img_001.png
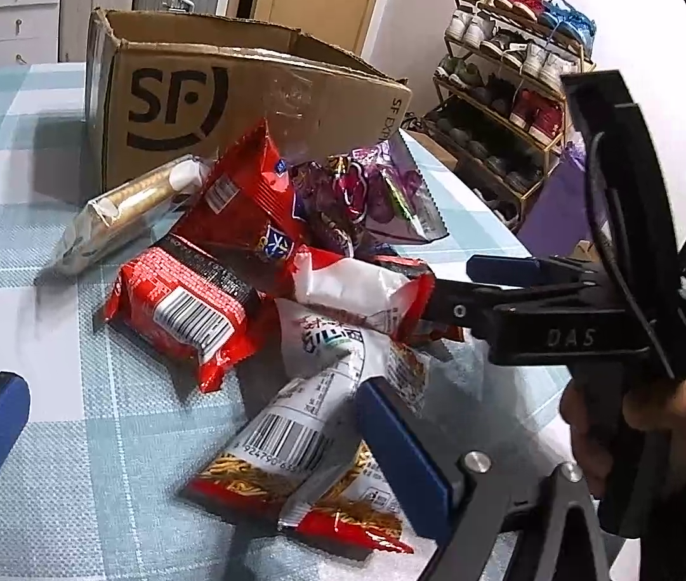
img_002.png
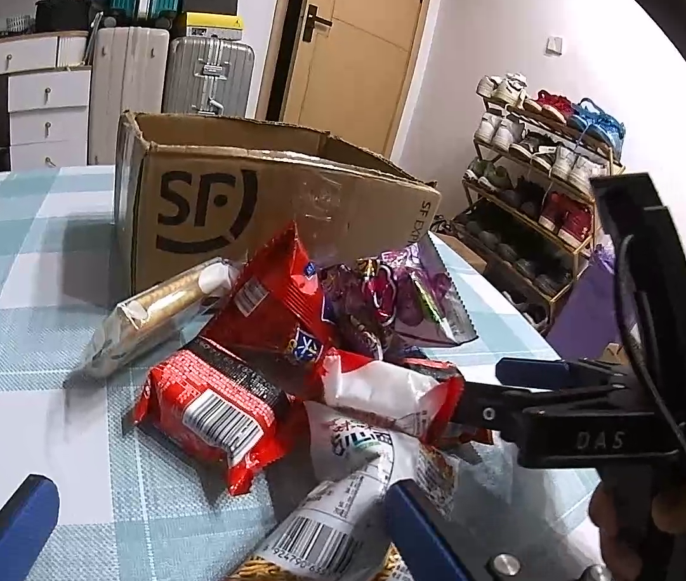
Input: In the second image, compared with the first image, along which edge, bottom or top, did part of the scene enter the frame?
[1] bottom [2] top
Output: [2] top
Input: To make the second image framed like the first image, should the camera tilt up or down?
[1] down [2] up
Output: [1] down
